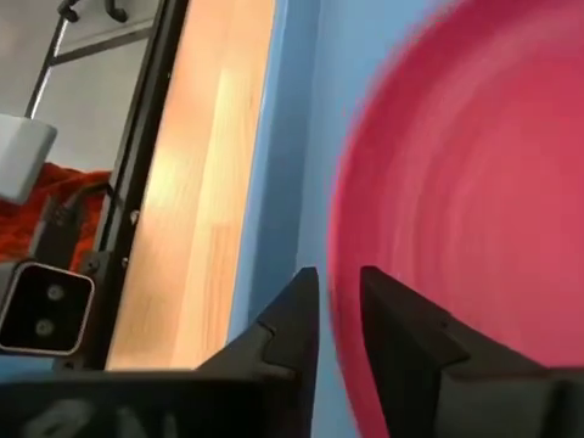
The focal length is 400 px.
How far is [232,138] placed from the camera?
253mm

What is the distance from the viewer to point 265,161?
19.7 centimetres

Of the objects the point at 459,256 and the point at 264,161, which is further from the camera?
the point at 264,161

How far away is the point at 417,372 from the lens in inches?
2.68

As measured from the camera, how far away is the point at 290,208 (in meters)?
0.198

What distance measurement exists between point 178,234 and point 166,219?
1.6 centimetres

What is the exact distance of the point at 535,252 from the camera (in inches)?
5.27

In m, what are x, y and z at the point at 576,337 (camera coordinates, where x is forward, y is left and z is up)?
(0.123, -0.091, -0.038)

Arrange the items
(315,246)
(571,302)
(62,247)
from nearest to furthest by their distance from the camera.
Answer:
(571,302)
(315,246)
(62,247)

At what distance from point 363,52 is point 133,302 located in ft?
0.653

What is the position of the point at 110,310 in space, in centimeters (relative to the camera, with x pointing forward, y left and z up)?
(23.5, 10.7, -5.4)

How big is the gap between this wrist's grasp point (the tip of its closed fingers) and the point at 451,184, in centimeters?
6.8

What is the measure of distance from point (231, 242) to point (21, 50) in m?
2.689

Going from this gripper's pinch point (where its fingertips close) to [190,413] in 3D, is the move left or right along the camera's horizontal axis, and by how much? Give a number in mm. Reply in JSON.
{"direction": "left", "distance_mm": 23}

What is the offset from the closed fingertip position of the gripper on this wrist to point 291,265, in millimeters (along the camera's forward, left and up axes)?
(81, 14, -5)

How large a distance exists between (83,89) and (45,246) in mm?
1866

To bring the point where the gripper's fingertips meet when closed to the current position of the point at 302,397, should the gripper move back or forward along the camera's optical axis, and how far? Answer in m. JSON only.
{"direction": "back", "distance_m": 0.041}

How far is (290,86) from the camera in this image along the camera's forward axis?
0.727 feet

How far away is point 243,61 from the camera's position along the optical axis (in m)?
0.275

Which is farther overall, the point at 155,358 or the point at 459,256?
the point at 155,358

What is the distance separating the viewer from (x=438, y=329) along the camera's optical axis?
0.070m

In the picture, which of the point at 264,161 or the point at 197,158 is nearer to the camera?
the point at 264,161

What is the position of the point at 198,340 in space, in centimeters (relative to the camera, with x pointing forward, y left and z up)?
(20.8, 4.9, -6.3)

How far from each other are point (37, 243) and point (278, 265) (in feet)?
0.439

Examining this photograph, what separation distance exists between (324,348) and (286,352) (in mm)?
114

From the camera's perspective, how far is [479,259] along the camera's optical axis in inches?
5.40

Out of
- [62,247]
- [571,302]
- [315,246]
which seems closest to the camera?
[571,302]
